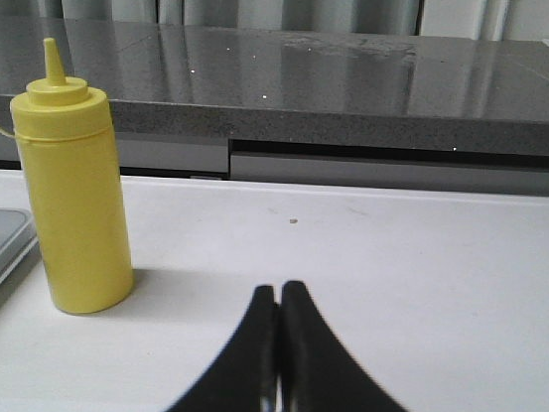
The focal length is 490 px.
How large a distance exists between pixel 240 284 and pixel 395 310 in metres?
0.13

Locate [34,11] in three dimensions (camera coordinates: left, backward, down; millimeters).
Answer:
(555, -1130, -450)

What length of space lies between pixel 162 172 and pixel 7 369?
328 mm

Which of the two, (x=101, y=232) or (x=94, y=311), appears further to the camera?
(x=94, y=311)

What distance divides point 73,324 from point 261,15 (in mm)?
909

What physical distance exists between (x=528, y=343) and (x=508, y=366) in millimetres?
34

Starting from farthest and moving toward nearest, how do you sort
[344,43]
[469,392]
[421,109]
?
1. [344,43]
2. [421,109]
3. [469,392]

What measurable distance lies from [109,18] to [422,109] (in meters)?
0.86

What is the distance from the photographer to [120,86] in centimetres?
60.8

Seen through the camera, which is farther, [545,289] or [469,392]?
[545,289]

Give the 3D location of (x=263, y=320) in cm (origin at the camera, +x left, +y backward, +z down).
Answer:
(0.2, -9.4, 2.2)

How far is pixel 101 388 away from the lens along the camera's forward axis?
316 millimetres

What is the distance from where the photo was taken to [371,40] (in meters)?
1.00

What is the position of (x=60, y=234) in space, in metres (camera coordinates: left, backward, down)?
(0.143, -0.330, 0.019)

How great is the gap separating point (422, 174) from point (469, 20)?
0.63 metres

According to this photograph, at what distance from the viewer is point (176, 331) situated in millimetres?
364

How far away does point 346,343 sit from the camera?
1.175ft

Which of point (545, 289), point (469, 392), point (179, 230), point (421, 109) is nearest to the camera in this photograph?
point (469, 392)

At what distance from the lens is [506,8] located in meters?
1.03

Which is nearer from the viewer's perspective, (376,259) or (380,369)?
(380,369)

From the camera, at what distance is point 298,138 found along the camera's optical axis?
56.3cm

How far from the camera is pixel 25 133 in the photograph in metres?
0.30

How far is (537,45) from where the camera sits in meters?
1.01
